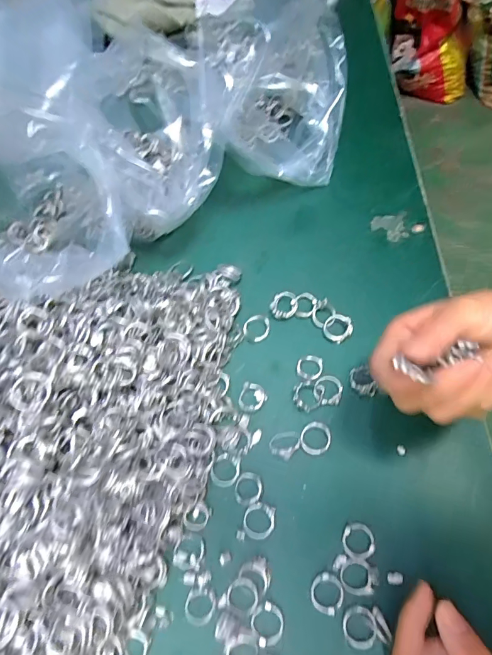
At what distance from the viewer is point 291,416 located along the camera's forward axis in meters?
0.309

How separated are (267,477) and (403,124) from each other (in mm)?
374

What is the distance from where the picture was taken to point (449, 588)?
240 mm

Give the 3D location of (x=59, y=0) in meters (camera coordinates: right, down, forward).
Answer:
(-0.204, -0.358, 0.506)

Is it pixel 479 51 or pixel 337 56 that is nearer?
pixel 337 56

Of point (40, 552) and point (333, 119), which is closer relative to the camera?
point (40, 552)

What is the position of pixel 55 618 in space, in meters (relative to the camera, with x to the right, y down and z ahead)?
(-0.105, 0.163, 0.228)

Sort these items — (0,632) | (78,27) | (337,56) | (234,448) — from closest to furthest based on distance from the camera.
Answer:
(0,632) → (234,448) → (337,56) → (78,27)

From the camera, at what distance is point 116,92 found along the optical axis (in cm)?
51.8

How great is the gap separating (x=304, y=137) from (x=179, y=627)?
41.8cm

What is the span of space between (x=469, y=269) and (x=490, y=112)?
74.6 cm

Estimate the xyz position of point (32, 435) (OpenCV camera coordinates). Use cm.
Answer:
(-12.9, 6.7, 25.9)

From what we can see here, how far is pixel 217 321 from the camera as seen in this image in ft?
1.086

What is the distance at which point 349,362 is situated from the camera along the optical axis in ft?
1.057

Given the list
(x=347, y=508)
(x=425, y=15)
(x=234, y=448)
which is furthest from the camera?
(x=425, y=15)

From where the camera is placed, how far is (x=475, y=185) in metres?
1.300

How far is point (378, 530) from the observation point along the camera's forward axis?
0.264m

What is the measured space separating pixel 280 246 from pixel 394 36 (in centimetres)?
139.9

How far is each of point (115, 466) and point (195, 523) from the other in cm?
6.9

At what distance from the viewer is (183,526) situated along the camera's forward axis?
281 millimetres

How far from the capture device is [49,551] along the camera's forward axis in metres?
0.224

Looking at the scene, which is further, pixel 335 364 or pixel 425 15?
pixel 425 15

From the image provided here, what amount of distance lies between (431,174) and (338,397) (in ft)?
4.117
